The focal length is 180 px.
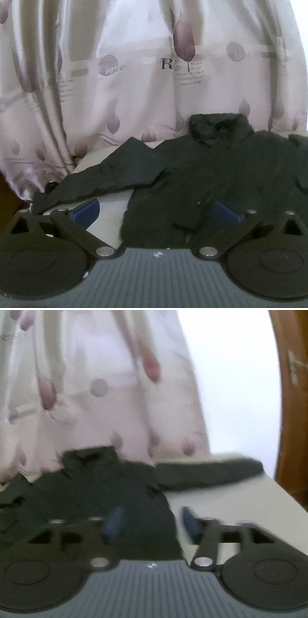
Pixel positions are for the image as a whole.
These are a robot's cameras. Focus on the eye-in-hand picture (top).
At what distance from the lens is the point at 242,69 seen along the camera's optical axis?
553 millimetres

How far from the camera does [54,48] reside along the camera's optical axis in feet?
1.540

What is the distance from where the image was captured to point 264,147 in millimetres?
456

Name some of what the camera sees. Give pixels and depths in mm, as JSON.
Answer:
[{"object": "dark jacket", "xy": [219, 170], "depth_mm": 404}, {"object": "patterned curtain", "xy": [135, 71], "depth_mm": 582}]

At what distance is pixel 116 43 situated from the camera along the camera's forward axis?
530 mm

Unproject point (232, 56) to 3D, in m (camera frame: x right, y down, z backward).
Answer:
(0.284, -0.363, -0.527)

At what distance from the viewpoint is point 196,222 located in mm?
282

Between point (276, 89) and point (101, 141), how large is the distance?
0.769 m

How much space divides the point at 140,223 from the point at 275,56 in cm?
77.9

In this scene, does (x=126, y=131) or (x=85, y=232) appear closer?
(x=85, y=232)

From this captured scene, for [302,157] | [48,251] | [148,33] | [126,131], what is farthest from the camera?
[126,131]

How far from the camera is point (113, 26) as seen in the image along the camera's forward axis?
50.0 cm

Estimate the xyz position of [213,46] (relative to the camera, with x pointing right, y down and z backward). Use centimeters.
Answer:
(20.2, -37.3, -49.9)

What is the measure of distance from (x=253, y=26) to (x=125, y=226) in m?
0.785

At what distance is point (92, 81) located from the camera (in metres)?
0.561

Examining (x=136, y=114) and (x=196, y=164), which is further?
(x=136, y=114)

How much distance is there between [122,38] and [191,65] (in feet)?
0.869

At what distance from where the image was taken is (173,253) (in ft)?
0.193
